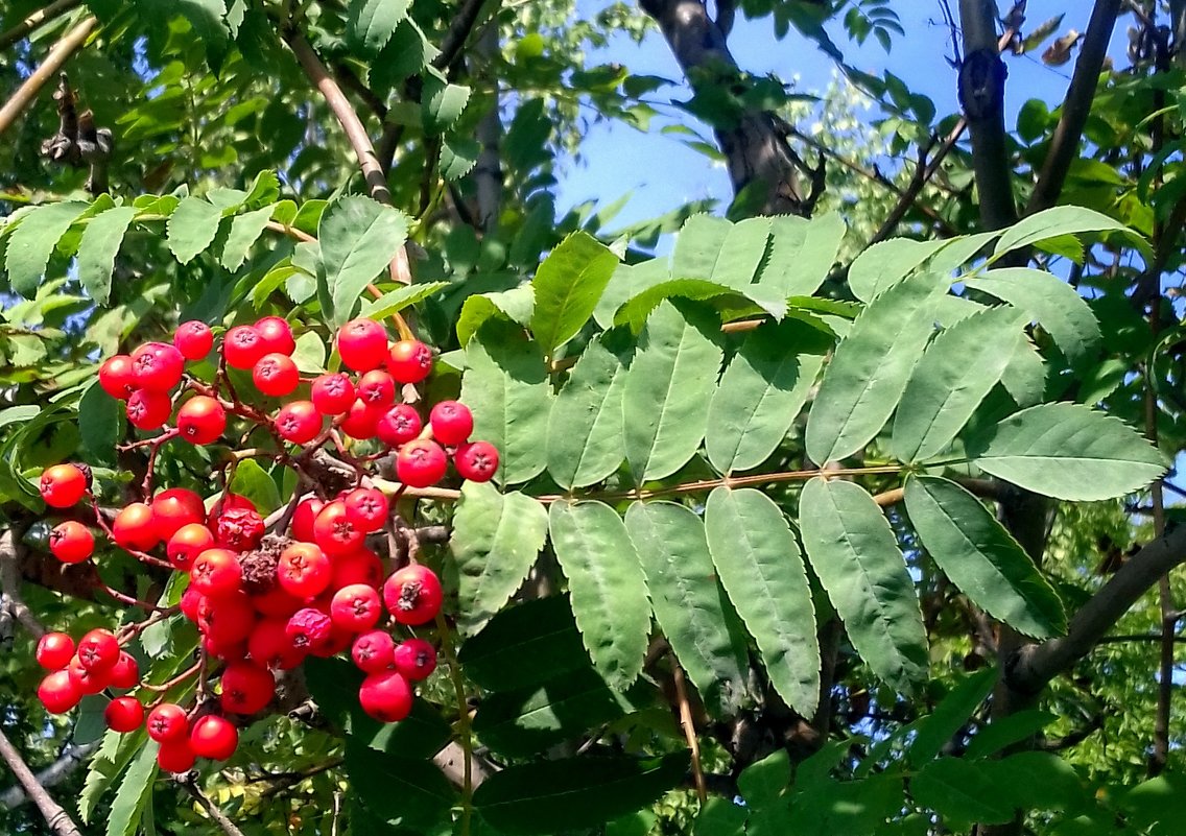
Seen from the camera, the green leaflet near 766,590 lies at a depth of 27 centimetres.
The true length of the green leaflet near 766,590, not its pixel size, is 4 centimetres.
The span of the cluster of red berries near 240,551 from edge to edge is 8 centimetres.
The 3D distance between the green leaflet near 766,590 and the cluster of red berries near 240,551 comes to 10 centimetres.
